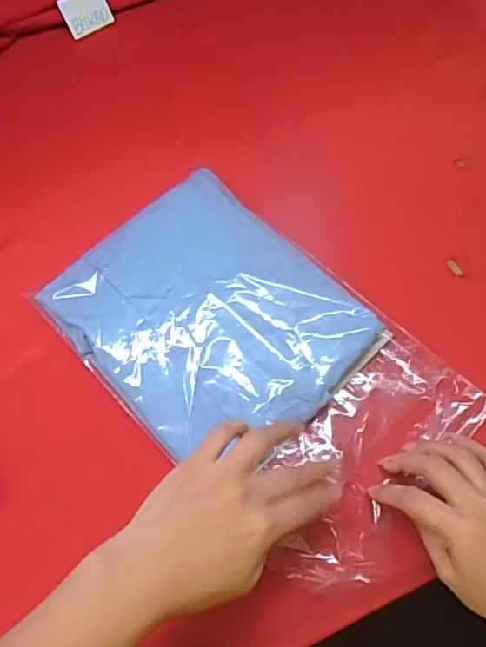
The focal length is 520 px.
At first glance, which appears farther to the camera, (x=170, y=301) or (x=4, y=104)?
(x=4, y=104)

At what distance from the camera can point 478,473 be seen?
365 millimetres

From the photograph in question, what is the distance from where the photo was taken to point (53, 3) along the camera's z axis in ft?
1.962

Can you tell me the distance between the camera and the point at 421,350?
0.448m

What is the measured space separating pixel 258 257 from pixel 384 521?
239mm

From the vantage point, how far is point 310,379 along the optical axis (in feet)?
1.381

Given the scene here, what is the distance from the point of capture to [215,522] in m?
0.306

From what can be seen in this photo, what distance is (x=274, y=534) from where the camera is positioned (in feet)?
1.038

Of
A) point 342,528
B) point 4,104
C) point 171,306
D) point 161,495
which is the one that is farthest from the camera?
point 4,104

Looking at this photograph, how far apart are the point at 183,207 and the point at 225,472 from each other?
25.7 centimetres

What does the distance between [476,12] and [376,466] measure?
0.551 metres

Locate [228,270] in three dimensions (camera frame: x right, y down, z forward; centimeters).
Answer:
(-1.3, -4.6, 45.1)

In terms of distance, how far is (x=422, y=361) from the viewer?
0.442 m

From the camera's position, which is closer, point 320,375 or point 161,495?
point 161,495

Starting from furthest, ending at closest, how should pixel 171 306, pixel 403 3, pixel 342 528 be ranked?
pixel 403 3 > pixel 171 306 > pixel 342 528

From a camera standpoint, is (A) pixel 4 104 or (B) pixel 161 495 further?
(A) pixel 4 104

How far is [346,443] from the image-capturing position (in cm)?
41.8

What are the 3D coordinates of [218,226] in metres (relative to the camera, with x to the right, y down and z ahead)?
(-0.022, -0.088, 0.469)

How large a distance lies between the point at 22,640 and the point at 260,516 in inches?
5.47

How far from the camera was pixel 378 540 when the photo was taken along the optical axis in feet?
1.300

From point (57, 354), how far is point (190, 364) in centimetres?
12.6

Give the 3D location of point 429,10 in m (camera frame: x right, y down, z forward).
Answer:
(0.226, -0.378, 0.624)

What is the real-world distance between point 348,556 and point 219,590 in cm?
12.8
